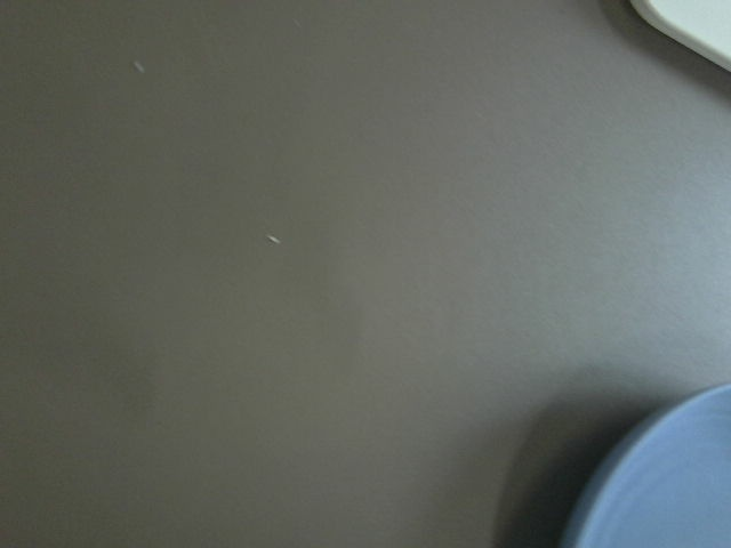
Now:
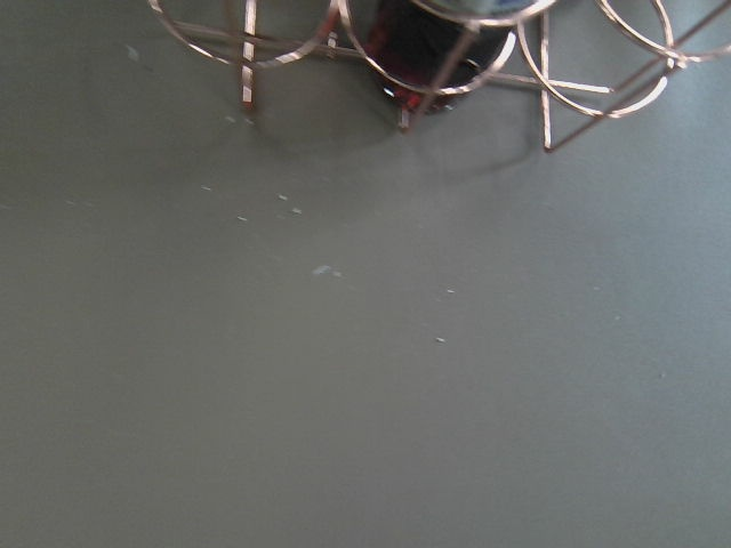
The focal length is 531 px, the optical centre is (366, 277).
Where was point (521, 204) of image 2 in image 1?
out of view
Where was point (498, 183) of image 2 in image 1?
out of view
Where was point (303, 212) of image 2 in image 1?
out of view
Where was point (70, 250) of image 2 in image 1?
out of view
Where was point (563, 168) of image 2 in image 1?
out of view
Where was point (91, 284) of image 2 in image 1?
out of view
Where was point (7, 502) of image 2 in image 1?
out of view
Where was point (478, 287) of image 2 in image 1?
out of view
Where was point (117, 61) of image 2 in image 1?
out of view
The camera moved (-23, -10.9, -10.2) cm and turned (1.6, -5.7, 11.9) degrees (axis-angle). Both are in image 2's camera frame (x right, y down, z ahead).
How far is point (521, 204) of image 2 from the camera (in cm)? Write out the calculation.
Same point in image 1: out of view, so can't triangulate
Estimated depth ≈ 31.3 cm
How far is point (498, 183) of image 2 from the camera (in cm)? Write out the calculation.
Same point in image 1: out of view, so can't triangulate
Estimated depth ≈ 31.1 cm
